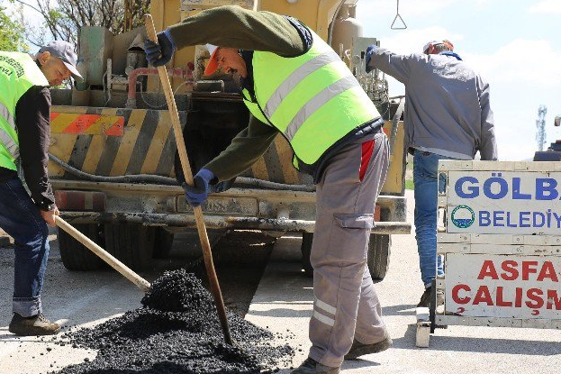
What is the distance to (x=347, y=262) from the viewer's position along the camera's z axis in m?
4.32

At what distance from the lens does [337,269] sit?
14.2ft

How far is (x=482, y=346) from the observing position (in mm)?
5222

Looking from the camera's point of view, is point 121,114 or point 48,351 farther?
point 121,114

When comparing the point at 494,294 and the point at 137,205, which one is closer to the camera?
the point at 494,294

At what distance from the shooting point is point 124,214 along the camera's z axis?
661 centimetres

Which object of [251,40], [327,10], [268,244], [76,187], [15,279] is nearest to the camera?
[251,40]

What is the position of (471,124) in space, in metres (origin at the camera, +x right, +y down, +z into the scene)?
(1.43, -0.46, 6.35)

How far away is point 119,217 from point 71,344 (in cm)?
191

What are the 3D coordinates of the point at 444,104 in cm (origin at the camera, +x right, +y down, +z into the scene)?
(122, -62, 631)

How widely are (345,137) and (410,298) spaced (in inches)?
120

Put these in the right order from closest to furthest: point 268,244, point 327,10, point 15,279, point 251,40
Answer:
1. point 251,40
2. point 15,279
3. point 327,10
4. point 268,244

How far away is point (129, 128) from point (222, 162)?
239cm

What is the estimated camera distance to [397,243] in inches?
487

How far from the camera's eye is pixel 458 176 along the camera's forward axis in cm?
542

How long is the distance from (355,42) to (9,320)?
393cm

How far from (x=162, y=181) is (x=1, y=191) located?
77.2 inches

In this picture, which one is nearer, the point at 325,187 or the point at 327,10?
the point at 325,187

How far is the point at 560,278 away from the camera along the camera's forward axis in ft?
17.4

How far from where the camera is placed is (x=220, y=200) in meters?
6.68

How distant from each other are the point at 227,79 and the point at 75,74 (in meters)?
2.11

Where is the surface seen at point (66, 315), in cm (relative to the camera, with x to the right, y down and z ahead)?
(-148, 89, 566)

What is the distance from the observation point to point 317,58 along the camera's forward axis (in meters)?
4.29
